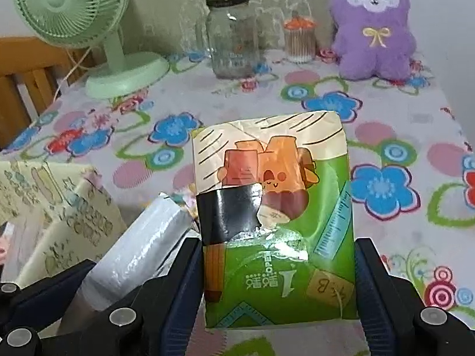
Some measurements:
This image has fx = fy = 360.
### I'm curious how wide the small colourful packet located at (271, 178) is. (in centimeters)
4.9 centimeters

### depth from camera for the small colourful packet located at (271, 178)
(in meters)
0.116 meters

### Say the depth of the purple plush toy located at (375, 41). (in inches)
20.9 inches

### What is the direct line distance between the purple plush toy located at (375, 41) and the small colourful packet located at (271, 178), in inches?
18.9 inches

